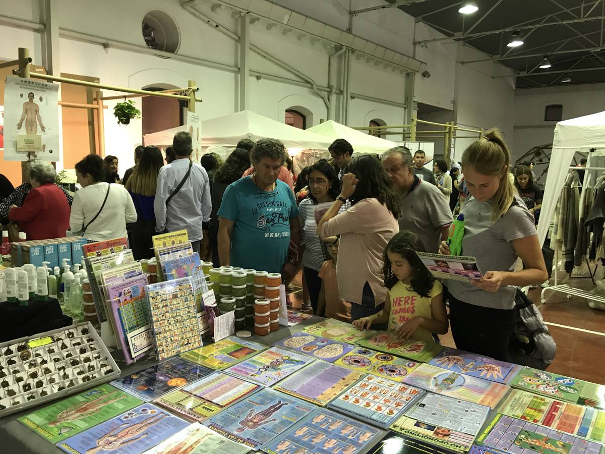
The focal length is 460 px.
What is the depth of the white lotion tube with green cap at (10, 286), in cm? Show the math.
Edge pixels: (9, 267), (11, 301)
Real span ≈ 12.8 cm
Apparent span = √((11 - 9)² + (301 - 267)²) = 34 px
Depth = focal length · real span / apparent span = 460 · 12.8 / 34 = 173.2 cm
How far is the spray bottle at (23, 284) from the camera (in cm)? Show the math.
Edge pixels: (22, 269), (23, 304)
Real span ≈ 13.3 cm
Apparent span = √((23 - 22)² + (304 - 269)²) = 35 px
Depth = focal length · real span / apparent span = 460 · 13.3 / 35 = 174.8 cm
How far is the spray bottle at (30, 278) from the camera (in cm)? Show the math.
Edge pixels: (27, 263), (35, 295)
Real span ≈ 12.6 cm
Apparent span = √((35 - 27)² + (295 - 263)²) = 33 px
Depth = focal length · real span / apparent span = 460 · 12.6 / 33 = 175.6 cm
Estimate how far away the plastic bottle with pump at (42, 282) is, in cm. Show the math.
Edge pixels: (42, 266), (42, 297)
Real span ≈ 12.0 cm
Apparent span = 297 - 266 = 31 px
Depth = focal length · real span / apparent span = 460 · 12.0 / 31 = 178.1 cm
